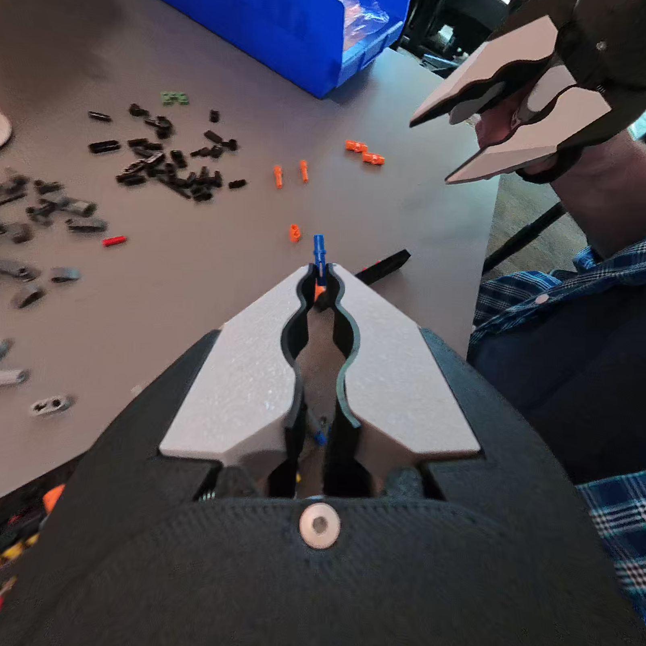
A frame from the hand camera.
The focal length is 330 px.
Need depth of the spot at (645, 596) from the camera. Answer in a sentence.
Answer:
In this image, the depth of the spot at (645, 596) is roughly 167 millimetres.
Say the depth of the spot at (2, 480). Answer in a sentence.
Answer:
Measured from the camera, the spot at (2, 480) is 178 millimetres away.
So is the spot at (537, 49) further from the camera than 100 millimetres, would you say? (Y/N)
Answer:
Y
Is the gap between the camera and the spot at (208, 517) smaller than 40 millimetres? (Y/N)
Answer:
N
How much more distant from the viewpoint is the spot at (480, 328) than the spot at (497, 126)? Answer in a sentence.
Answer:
The distance from the camera to the spot at (480, 328) exceeds that to the spot at (497, 126) by 89 millimetres.
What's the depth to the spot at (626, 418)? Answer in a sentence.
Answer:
The distance from the camera to the spot at (626, 418) comes out to 204 millimetres.
